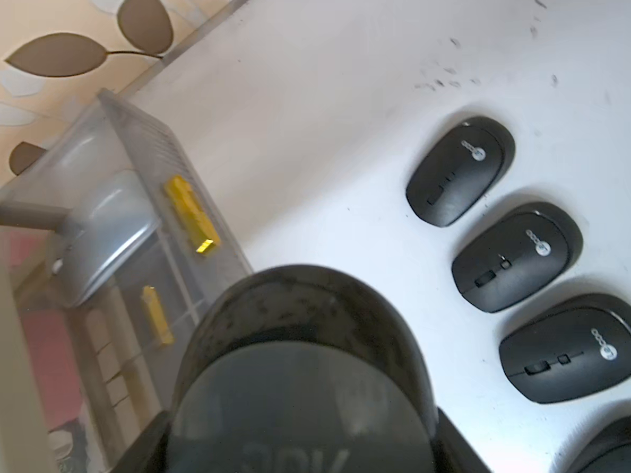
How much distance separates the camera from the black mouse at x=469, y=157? 298 millimetres.
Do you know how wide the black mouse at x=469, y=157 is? I'd say 55 millimetres.
